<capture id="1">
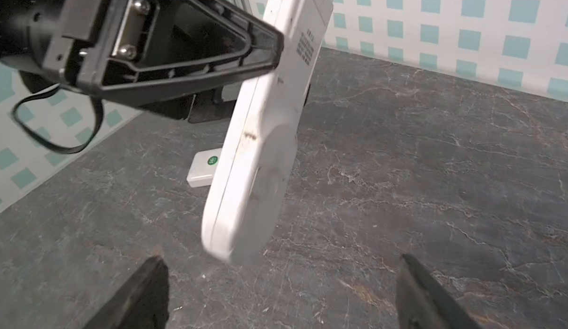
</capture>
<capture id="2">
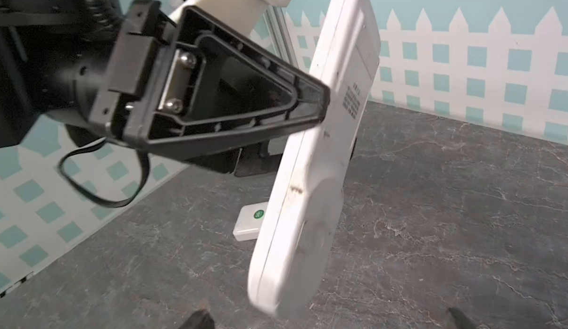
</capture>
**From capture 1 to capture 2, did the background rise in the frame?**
no

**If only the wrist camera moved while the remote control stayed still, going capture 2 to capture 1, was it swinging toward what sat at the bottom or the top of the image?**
the bottom

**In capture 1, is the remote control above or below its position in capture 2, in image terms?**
above

